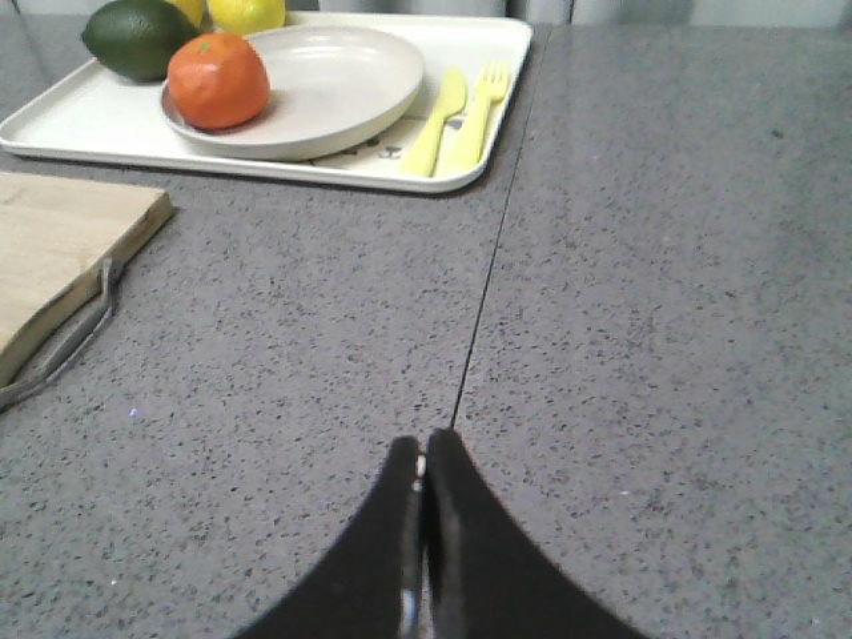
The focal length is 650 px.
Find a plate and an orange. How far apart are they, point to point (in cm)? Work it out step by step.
Plate: pixel (344, 83), depth ≈ 55.5 cm
Orange: pixel (217, 72), depth ≈ 46.3 cm
Difference across the image ≈ 8.1 cm
Depth difference = 55.5 − 46.3 = 9.2 cm
Total distance = √(difference across the image² + depth difference²) = √(8.1² + 9.2²) = 12.3 cm
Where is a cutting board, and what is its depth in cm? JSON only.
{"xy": [63, 225], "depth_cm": 40.1}
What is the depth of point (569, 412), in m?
0.29
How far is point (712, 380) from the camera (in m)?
0.30
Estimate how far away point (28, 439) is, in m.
0.30
